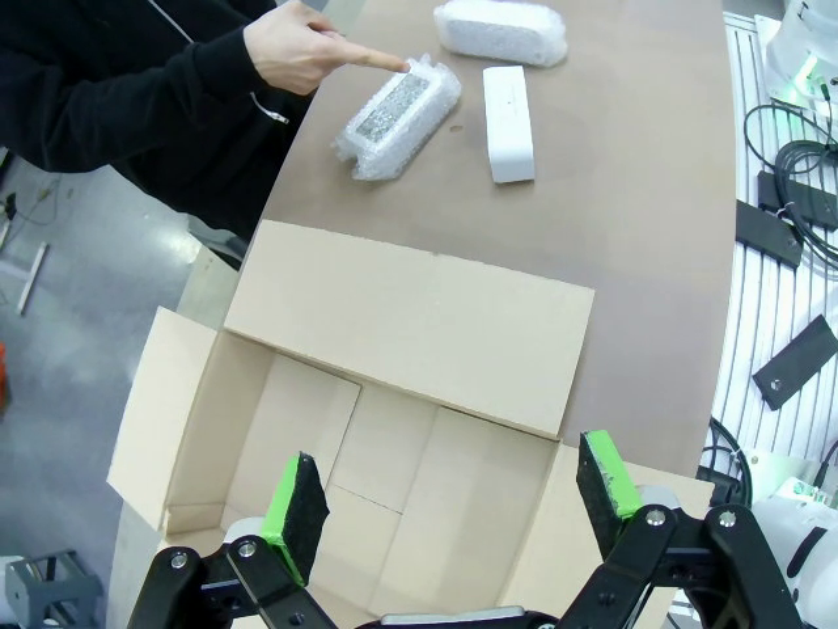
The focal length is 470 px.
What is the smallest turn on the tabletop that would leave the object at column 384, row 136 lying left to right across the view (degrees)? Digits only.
47
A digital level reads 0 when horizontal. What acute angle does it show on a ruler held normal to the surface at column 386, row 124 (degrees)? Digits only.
89
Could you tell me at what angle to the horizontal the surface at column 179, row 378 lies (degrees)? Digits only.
4
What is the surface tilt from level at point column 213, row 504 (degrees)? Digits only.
86
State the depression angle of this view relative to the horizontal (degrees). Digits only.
68
